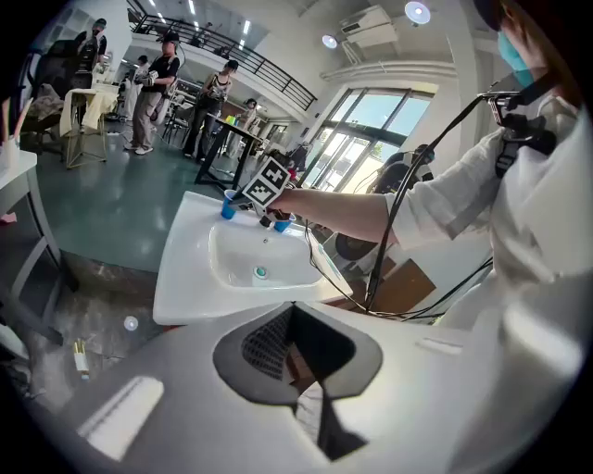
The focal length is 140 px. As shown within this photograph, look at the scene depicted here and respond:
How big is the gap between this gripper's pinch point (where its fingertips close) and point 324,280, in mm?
396

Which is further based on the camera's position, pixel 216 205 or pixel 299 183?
pixel 299 183

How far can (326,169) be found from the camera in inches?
157.83

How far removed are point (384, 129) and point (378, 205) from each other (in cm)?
435.4

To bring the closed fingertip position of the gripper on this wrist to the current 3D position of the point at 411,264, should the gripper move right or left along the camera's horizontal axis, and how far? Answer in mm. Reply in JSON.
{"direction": "right", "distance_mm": 1779}

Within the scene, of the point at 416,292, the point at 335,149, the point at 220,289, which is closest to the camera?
the point at 220,289

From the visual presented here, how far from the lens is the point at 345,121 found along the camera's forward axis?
3.749m

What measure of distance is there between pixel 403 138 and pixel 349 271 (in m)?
3.444

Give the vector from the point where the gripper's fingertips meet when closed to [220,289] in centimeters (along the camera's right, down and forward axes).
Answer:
(-15.8, 5.6, 13.7)

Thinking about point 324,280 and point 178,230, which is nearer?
point 178,230

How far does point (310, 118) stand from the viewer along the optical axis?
171.58 inches

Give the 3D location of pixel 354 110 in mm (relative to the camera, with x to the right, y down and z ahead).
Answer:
(1947, -4116, 3520)

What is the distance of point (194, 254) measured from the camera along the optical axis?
0.266m

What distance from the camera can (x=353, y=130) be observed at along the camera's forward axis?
11.456ft

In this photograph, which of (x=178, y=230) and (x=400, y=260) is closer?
(x=178, y=230)

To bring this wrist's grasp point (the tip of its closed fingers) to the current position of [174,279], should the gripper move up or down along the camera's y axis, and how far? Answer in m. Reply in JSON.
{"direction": "down", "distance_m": 0.028}

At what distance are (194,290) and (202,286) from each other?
0.018 meters

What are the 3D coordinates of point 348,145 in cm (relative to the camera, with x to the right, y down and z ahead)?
(158.8, -265.5, 361.7)

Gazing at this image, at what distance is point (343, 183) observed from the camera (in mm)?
3452

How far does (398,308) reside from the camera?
1.718 metres

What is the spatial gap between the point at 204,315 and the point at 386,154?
162.26 inches

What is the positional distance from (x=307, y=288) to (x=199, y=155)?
255.7 centimetres

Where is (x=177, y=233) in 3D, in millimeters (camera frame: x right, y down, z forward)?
(-278, -2, 272)

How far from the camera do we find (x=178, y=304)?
0.178 meters

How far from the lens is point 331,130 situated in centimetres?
413.1

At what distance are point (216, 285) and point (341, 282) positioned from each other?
44.2cm

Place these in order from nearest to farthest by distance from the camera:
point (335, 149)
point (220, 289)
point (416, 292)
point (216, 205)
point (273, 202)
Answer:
1. point (220, 289)
2. point (273, 202)
3. point (216, 205)
4. point (416, 292)
5. point (335, 149)
